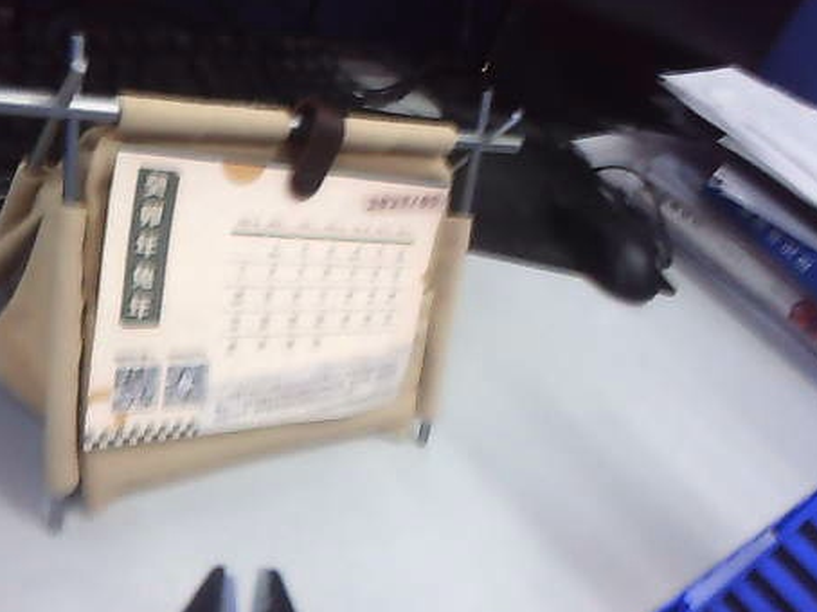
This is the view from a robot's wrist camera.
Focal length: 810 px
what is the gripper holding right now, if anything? nothing, it's empty
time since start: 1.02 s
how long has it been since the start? it has been 1.02 s since the start.
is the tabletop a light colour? yes, the tabletop is white or pale grey.
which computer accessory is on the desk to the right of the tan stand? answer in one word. mouse
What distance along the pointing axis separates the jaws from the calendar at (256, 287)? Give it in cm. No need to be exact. 22cm
